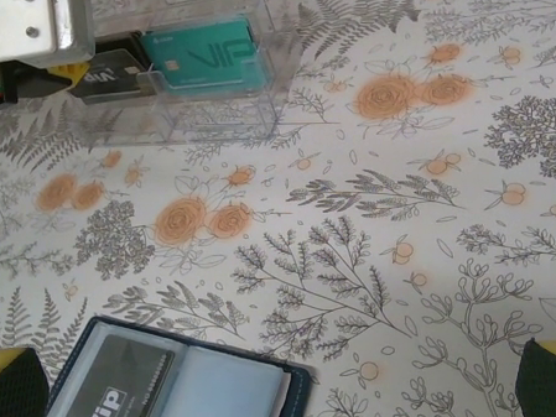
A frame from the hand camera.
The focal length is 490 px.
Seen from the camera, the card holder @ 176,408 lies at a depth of twenty-six centimetres.
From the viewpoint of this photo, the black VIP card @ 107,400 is twenty-seven centimetres away.
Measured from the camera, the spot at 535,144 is twenty-eight centimetres away.
